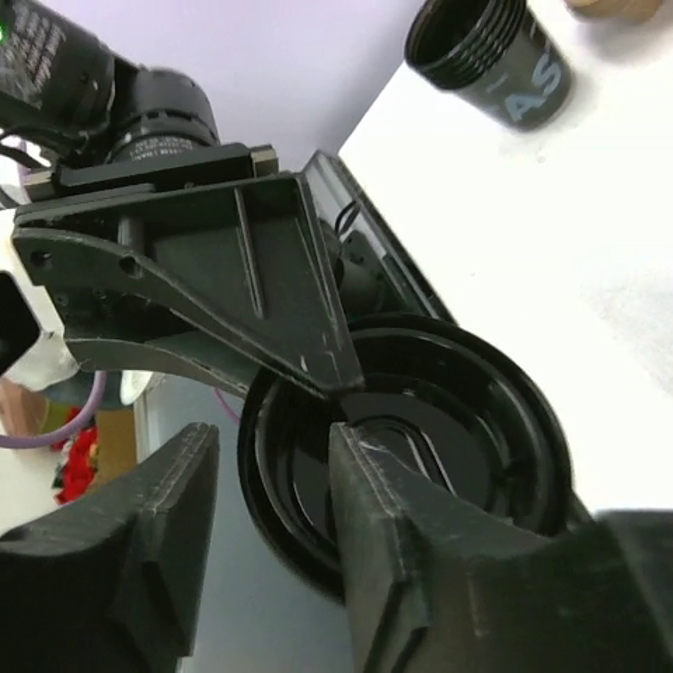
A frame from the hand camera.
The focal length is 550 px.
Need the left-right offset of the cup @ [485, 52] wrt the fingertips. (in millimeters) 154 millimeters right, roughly.
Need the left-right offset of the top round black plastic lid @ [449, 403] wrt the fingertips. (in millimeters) 58 millimeters right, roughly.
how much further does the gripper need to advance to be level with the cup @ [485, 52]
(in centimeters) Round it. Something like 33 centimeters.
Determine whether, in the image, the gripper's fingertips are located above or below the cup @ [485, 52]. In the image, the gripper's fingertips are below the cup @ [485, 52].
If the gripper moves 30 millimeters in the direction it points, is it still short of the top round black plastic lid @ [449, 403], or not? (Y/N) N.
